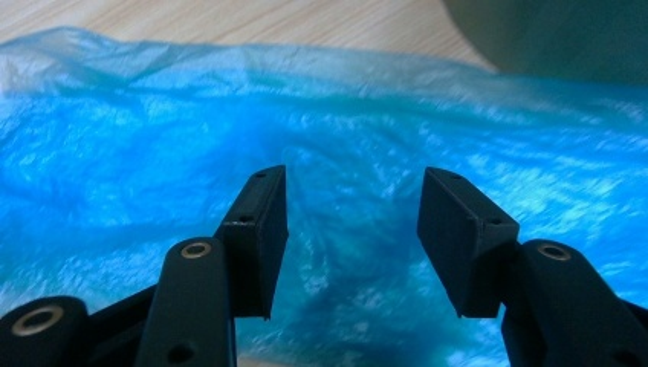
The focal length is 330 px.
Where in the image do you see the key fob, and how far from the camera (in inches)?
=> This photo doesn't show any key fob.
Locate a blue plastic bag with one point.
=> [321, 153]
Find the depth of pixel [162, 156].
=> 5.2 inches.
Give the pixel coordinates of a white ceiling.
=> I don't see the white ceiling anywhere in the frame.
